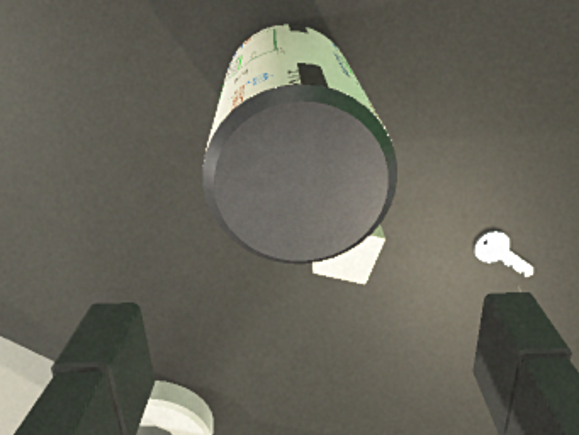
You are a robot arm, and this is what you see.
So how far away from us is the can located at (296, 152) in this picture? Roughly is fine.
About 17 cm
Distance to pixel (248, 322) exceeds distance to pixel (522, 77) by how much? Roughly is fine.
About 7 cm
Can you tell how far the key located at (500, 250) is from the camera? Roughly is fine.
About 33 cm
Estimate the distance from the camera to pixel (323, 425). Roughly is fine.
About 41 cm
